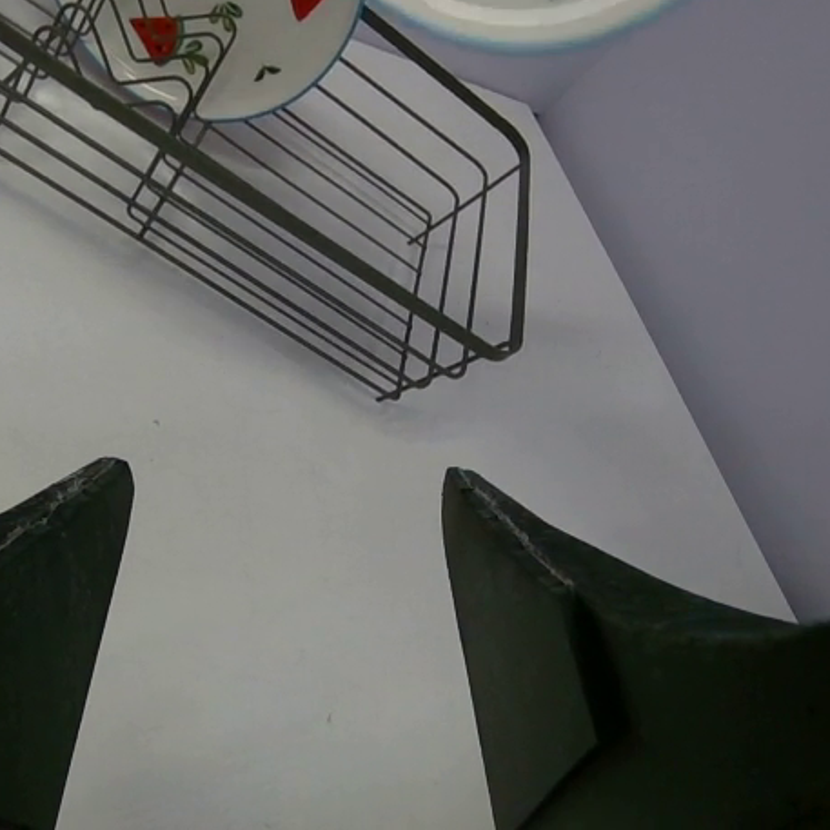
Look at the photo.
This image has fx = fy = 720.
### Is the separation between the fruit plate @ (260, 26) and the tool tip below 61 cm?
yes

